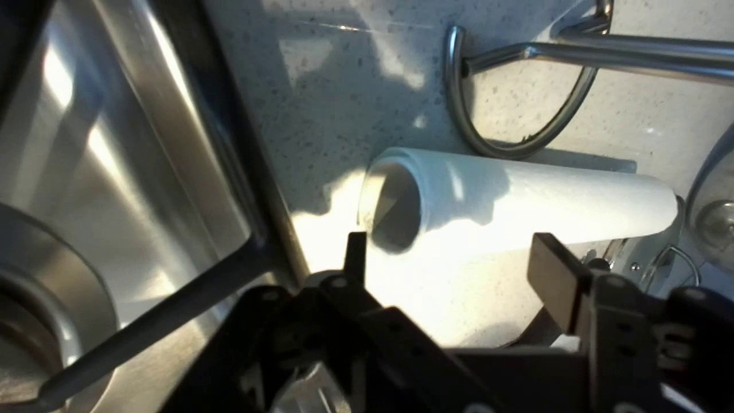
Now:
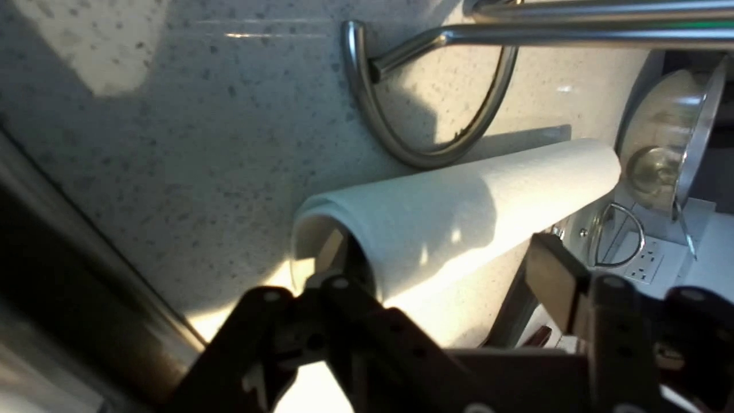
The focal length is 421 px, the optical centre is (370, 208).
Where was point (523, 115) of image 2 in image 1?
[592, 138]
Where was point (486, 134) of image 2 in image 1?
[552, 145]
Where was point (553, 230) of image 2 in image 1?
[604, 258]
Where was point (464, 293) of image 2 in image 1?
[504, 286]
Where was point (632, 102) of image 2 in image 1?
[716, 155]
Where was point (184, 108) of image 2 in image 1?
[327, 67]
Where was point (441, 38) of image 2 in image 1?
[526, 52]
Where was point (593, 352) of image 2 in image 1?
on the gripper
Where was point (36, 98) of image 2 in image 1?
[248, 41]
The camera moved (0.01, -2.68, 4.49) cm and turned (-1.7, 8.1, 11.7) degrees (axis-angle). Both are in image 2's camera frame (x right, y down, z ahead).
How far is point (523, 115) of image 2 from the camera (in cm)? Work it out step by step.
Same point in image 1: (592, 138)
Lens distortion: small
Corrected for the turn = (592, 138) rotated by (1.7, -8.1, -11.7) degrees = (504, 94)
Parallax in y = 94 - 115 = -21 px
Pixels from centre = 94 - 208 = -114 px
Depth = (focal length * move down - pixels from centre * move ahead) / parallax = (421 * (-2.68) - (-114) * 4.49) / (-21) = (-1128.28 - (-511.86)) / (-21) = -616.42 / (-21) = 29.4 cm
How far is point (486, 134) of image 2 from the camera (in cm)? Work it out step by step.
Same point in image 1: (552, 145)
Lens distortion: small
Corrected for the turn = (552, 145) rotated by (1.7, -8.1, -11.7) degrees = (469, 107)
Parallax in y = 107 - 134 = -27 px
Pixels from centre = 107 - 208 = -101 px
Depth = (focal length * move down - pixels from centre * move ahead) / parallax = (421 * (-2.68) - (-101) * 4.49) / (-27) = (-1128.28 - (-453.49)) / (-27) = -674.79 / (-27) = 25.0 cm
